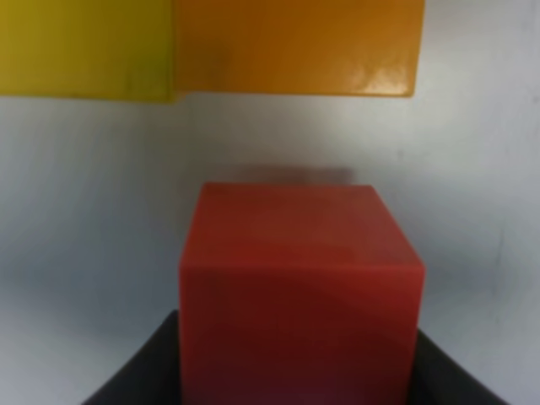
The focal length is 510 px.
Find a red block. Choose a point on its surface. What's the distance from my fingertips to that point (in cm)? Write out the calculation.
Where the fingertips would meet: at (288, 330), depth ≈ 12.4 cm
Red block: at (299, 278), depth ≈ 7.7 cm
Forward = object depth − fingertip depth = 7.7 − 12.4 = -4.7 cm
Right of the fingertips ≈ 0.0 cm
Down from the fingertips ≈ -1.9 cm
Distance = √(forward² + right² + down²) = √((-4.7)² + 0.0² + (-1.9)²) = 5.1 cm
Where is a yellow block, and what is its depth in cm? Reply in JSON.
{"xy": [83, 45], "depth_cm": 8.1}
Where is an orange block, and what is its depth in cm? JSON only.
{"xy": [295, 45], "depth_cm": 7.9}
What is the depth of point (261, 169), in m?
0.126
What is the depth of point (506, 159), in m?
0.123
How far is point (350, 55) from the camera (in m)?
0.079
